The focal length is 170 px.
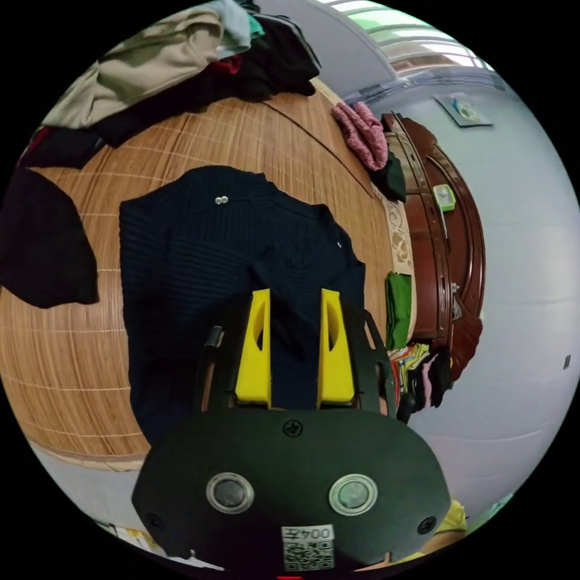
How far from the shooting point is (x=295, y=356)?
0.336 meters

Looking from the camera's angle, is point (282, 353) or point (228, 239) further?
point (282, 353)

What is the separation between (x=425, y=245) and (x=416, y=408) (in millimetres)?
1116

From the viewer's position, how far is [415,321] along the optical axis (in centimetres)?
101.4

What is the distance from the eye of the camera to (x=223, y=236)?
9.67 inches

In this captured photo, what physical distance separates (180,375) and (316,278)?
1.092 ft

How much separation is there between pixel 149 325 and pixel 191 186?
0.686 feet

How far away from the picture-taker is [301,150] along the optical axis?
407mm

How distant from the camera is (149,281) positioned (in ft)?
0.532

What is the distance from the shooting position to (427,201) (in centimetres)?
94.6

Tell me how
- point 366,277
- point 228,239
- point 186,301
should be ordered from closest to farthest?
1. point 186,301
2. point 228,239
3. point 366,277

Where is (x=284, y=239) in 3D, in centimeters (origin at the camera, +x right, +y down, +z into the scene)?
(-1.4, -11.6, 34.2)

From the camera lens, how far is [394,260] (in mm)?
971

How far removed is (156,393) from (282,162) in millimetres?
528

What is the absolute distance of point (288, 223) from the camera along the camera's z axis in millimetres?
353

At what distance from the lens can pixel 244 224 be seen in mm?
276

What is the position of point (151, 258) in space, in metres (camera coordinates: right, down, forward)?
(-0.168, -0.045, 0.160)

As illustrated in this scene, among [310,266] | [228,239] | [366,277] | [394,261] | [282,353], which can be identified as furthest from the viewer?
[394,261]

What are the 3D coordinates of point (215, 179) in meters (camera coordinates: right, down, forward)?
(-0.128, -0.196, 0.232)

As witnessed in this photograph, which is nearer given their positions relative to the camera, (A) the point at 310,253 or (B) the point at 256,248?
(B) the point at 256,248

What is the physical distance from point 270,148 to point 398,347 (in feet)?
3.492

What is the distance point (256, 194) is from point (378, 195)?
3.190ft
